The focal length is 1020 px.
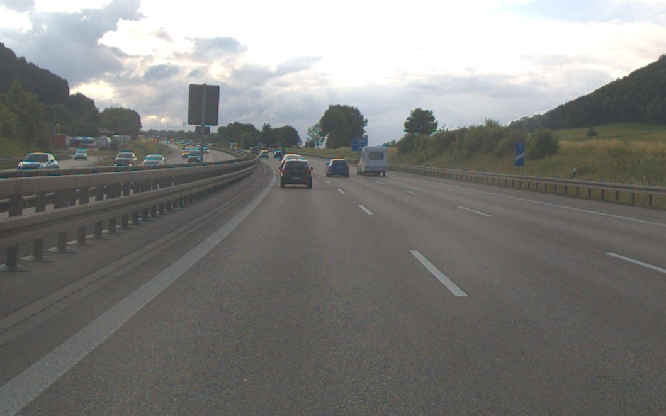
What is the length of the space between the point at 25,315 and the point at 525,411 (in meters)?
5.29

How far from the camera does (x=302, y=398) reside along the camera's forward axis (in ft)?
21.5

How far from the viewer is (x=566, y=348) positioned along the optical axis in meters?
8.44

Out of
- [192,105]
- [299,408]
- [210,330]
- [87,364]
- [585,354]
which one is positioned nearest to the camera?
[299,408]

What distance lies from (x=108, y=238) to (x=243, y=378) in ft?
38.6

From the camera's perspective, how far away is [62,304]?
10.5 meters

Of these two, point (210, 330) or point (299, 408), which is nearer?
point (299, 408)

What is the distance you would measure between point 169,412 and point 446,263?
9.48 meters

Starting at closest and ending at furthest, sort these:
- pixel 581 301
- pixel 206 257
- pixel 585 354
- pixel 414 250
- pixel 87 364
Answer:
1. pixel 87 364
2. pixel 585 354
3. pixel 581 301
4. pixel 206 257
5. pixel 414 250

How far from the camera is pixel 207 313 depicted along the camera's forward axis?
1008cm

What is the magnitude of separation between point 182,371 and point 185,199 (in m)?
23.4

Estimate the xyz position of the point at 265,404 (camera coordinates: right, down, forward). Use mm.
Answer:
(-415, 1165, 6400)

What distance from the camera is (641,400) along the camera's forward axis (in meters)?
6.49

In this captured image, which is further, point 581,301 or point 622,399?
point 581,301

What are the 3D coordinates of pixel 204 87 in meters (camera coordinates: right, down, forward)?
(-5.39, -4.82, 42.46)

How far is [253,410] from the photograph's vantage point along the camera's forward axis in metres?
6.27

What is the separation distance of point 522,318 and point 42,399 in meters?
5.04

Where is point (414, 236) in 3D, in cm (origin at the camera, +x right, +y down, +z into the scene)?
(164, 54, 2050)

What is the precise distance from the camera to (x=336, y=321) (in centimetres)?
964

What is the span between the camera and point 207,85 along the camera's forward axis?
42415mm

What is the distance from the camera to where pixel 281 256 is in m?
16.0

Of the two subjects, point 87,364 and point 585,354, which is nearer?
point 87,364

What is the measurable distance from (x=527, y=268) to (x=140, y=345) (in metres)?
7.68
